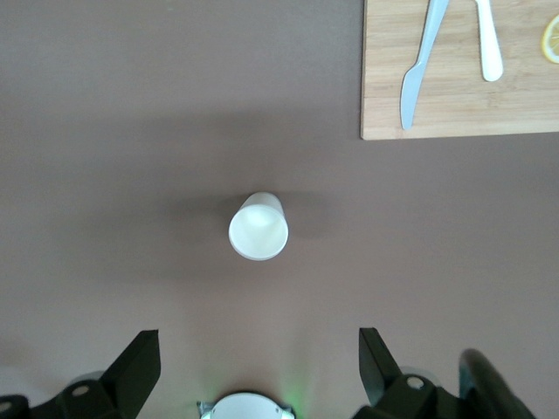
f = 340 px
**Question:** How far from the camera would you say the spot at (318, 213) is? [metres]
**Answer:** Estimated at 0.510 m.

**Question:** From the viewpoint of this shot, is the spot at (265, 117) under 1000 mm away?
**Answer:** yes

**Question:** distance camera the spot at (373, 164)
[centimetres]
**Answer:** About 48.0 cm.

